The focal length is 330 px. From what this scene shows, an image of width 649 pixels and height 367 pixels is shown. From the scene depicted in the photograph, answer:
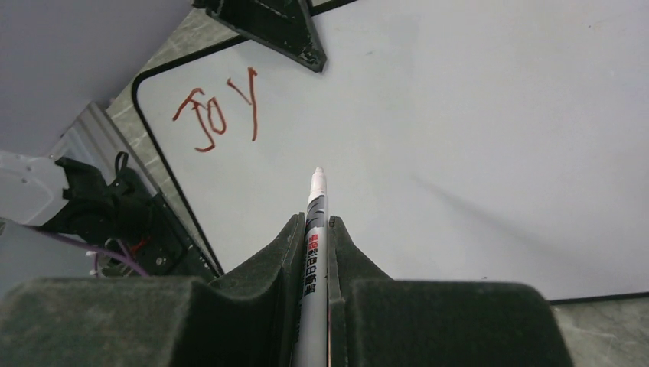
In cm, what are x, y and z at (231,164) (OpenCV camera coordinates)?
(-8.8, -1.6, 29.6)

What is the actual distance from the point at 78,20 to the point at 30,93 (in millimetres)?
152

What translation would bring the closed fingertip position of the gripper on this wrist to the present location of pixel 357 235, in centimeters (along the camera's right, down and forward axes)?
(3.2, 3.2, 16.6)

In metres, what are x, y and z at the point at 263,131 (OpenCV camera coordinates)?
(-0.056, -0.043, 0.278)

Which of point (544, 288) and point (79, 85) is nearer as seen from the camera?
point (544, 288)

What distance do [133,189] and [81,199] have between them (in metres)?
0.149

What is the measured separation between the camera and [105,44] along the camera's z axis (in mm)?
589

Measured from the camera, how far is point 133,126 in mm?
585

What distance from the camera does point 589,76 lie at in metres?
0.220

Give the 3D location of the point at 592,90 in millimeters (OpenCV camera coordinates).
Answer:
(179, -62, 224)

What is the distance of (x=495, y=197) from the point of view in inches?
10.84

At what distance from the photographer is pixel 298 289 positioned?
99 millimetres

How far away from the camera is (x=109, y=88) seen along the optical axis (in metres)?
0.640

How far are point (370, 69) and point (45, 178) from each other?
0.373 meters

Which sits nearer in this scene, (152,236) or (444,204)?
(444,204)

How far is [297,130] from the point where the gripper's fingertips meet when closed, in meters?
0.139

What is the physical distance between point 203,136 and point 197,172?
0.122 ft

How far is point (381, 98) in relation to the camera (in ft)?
0.826

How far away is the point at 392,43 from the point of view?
233 millimetres

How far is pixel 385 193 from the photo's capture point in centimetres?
29.3

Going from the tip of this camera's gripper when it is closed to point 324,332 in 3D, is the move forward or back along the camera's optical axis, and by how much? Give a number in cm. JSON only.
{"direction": "back", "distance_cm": 6.3}

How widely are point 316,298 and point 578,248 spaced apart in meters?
0.279

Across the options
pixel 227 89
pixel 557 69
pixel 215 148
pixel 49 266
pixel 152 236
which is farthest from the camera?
pixel 49 266

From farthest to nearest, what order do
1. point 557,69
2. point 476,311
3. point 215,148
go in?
1. point 215,148
2. point 557,69
3. point 476,311

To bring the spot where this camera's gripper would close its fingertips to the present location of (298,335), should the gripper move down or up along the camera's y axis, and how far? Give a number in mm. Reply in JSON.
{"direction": "down", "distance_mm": 21}

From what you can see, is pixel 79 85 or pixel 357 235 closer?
pixel 357 235

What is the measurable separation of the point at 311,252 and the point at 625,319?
34.7 cm
